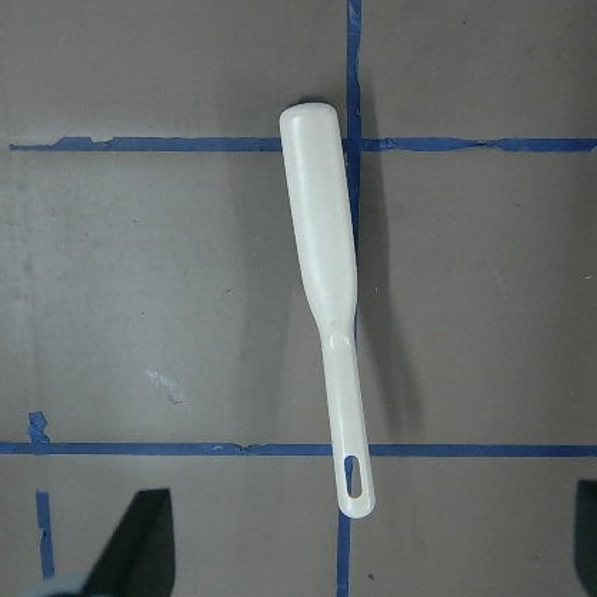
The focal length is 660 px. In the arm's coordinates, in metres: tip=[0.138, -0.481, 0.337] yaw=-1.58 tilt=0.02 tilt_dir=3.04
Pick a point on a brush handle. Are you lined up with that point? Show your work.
Brush handle: pixel (309, 126)
Where the gripper would land: (339, 290)
Gap right in the image ≈ -0.018 m
Gap up in the image ≈ 0.110 m
Image right, in the arm's axes = (cos(yaw), sin(yaw)) = (cos(-1.58), sin(-1.58)) = (-0.009, -1.000)
Image up, in the arm's axes = (-sin(yaw), cos(yaw)) = (1.000, -0.009)
Move = gap right * image right + gap up * image up = -0.018 * (-0.009, -1.000) + 0.110 * (1.000, -0.009) = (0.110, 0.017) m
New position = tip + move = (0.138, -0.481) + (0.110, 0.017) = (0.248, -0.464) m
Length of the move = sqrt(0.110^2 + 0.017^2) = 0.111 m
Lined up (within 0.02 m)? 0.111 >= 0.02, so no
